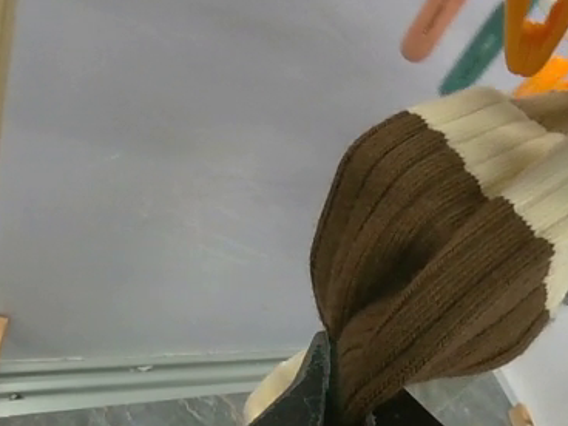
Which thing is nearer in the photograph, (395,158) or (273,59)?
(395,158)

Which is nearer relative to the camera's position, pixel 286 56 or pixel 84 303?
pixel 286 56

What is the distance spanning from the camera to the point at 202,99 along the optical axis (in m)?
0.454

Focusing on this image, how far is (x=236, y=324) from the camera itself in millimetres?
662

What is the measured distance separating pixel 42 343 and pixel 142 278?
116 mm

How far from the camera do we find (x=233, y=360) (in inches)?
26.64

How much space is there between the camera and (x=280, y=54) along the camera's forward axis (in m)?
0.445

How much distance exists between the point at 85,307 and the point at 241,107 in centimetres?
24.4

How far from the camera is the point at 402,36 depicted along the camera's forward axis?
0.465m

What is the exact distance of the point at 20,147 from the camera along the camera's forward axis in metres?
0.440

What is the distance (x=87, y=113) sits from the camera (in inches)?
17.16

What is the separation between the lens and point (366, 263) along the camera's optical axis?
4.46 inches

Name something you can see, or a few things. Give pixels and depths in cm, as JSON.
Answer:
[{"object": "brown cuff", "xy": [483, 247], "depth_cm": 9.7}]

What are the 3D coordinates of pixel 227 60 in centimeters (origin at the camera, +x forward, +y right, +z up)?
(43.8, -3.8, 10.5)

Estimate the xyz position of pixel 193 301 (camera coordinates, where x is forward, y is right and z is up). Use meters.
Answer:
(0.612, -0.089, -0.089)

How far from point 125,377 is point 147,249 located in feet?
0.468

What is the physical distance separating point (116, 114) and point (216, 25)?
3.72 inches

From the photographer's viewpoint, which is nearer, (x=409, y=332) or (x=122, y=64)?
(x=409, y=332)
